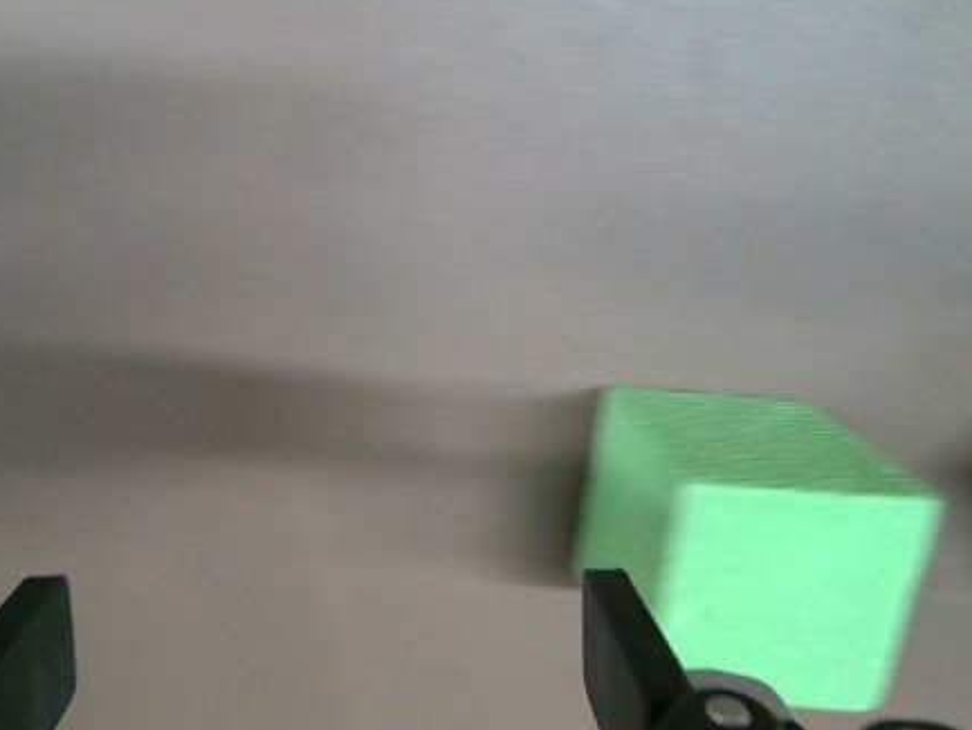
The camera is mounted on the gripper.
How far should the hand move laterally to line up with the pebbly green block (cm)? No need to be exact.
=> 10 cm right.
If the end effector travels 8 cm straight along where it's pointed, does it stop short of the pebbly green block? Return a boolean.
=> false
